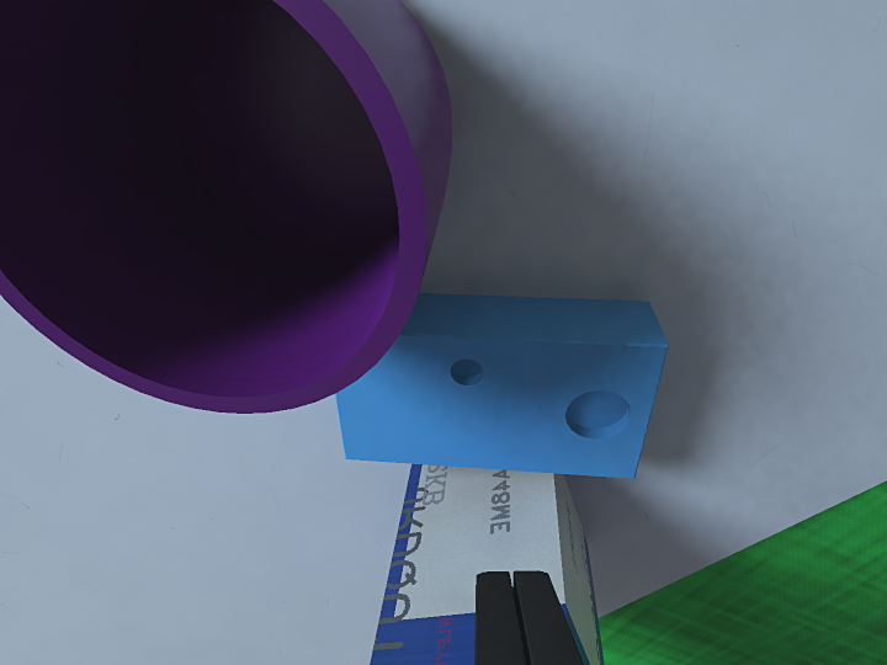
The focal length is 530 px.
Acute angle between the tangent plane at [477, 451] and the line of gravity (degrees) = 90
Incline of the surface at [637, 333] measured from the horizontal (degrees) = 90
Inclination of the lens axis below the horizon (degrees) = 57
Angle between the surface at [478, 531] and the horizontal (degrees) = 90
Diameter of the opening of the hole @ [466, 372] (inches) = 0.3
